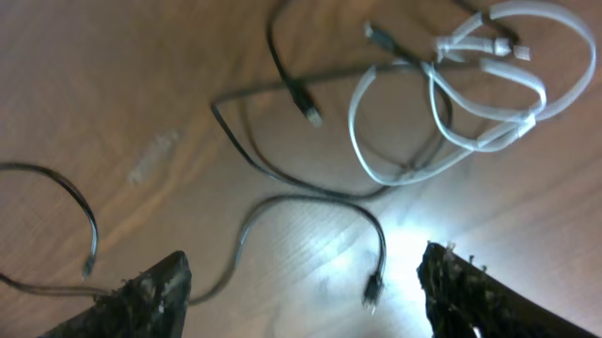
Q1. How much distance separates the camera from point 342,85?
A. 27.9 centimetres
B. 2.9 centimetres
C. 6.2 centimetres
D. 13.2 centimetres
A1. A

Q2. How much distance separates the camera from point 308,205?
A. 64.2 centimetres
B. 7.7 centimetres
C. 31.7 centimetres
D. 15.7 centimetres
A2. C

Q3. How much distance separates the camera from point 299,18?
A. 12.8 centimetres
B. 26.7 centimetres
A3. B

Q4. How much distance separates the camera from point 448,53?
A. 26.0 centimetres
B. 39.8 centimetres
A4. A

